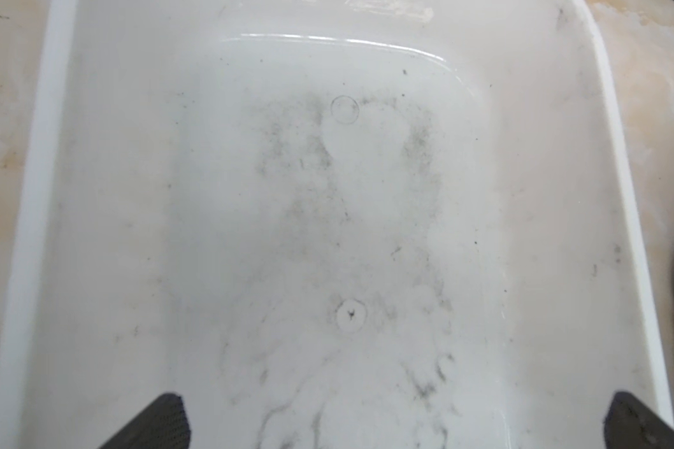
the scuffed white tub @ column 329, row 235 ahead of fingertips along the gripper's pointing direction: 8.1 centimetres
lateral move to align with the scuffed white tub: left by 2.8 centimetres
